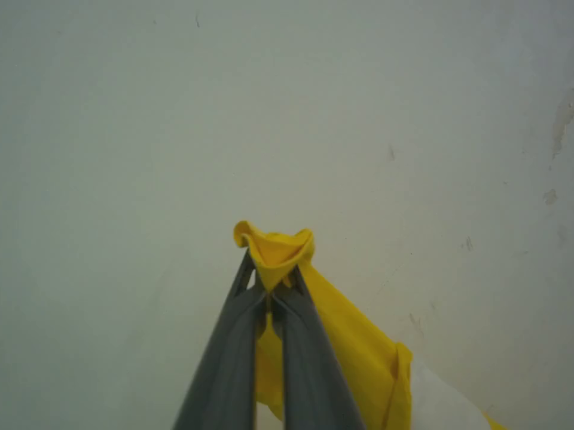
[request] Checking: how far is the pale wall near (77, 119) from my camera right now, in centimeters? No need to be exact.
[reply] 24 cm
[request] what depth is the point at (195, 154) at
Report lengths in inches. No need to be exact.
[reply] 10 in
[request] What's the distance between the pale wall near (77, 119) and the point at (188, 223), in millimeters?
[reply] 129 mm
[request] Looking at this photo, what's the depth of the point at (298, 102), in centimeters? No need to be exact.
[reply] 27 cm
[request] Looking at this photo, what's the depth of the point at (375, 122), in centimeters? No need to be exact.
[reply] 28 cm
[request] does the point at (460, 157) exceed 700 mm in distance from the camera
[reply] no
